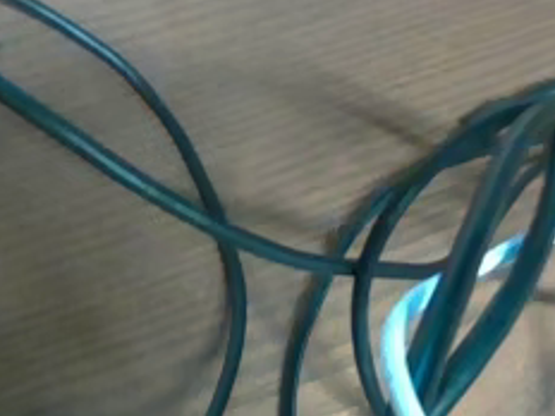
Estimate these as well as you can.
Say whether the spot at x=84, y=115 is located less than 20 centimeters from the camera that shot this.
no
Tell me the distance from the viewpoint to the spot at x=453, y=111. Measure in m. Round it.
0.31
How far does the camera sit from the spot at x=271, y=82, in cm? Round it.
29
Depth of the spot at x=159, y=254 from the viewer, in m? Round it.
0.25
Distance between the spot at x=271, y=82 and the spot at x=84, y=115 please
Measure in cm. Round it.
7
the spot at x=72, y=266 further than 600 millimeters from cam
no
